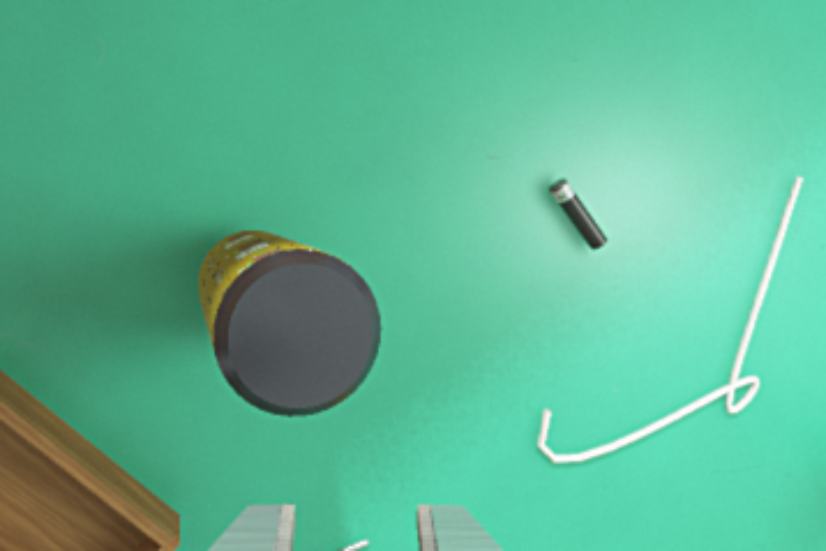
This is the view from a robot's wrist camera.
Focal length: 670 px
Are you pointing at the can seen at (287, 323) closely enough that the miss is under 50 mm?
yes
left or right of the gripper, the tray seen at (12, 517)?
left
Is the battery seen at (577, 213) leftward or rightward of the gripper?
right
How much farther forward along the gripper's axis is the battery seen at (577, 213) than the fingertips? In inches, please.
9.7 in
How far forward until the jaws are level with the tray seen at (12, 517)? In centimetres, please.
13.4 cm
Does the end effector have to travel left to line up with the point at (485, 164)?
no
